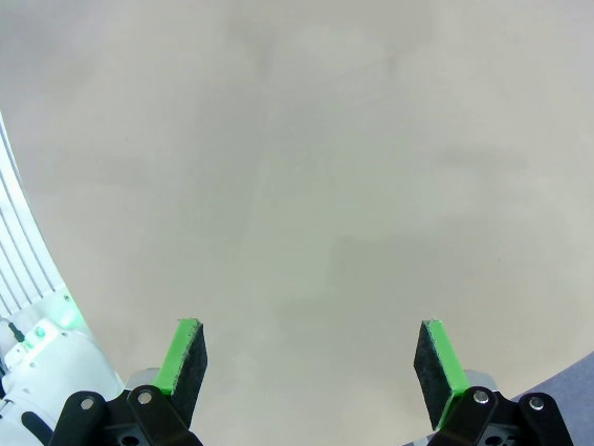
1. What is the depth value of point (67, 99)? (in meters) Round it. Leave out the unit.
0.27
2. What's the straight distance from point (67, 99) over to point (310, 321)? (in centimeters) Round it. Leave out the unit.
29
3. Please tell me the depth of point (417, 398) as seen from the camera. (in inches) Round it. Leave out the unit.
14
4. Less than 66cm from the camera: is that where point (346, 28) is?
Yes.
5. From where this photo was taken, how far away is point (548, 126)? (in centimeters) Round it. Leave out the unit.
29
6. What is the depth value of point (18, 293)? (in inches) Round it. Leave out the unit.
18
